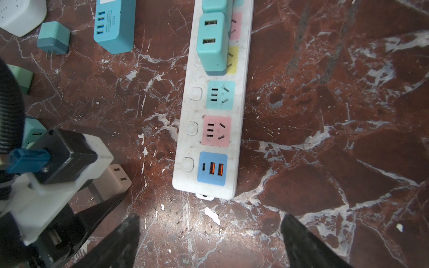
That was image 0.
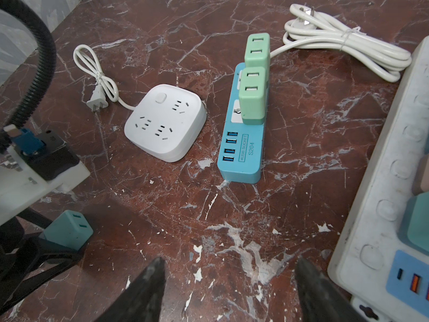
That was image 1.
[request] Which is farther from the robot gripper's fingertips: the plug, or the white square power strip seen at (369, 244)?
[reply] plug
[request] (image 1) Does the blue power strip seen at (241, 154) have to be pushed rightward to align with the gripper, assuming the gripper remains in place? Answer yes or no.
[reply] No
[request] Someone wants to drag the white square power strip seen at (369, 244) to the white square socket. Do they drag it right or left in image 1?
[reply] left
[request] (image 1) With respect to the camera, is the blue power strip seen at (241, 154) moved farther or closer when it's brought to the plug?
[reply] farther
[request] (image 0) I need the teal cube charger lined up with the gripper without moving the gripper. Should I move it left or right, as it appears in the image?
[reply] right
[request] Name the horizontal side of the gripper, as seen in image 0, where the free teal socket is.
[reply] right
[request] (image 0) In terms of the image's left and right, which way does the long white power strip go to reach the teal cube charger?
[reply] left
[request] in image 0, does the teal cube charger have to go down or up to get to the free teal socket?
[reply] down
